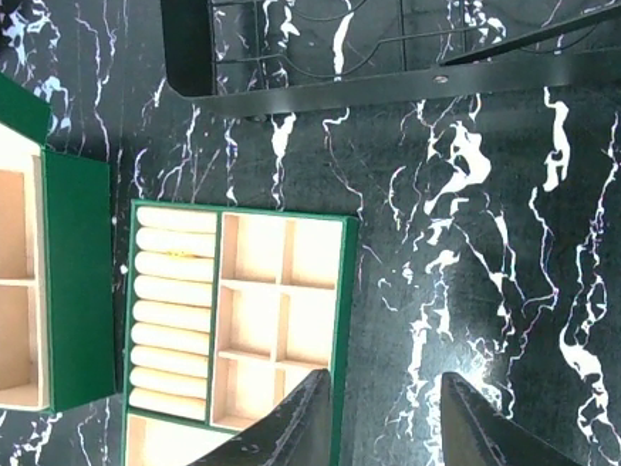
Along the approach direction, how far must the gripper still advance to reach the green box at column 240, row 291 (millimetres)? Format: JSON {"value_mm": 171}
lateral delta fingertips to the green box at column 240, row 291
(Unit: millimetres) Format: JSON Count right as positive. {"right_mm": -99}
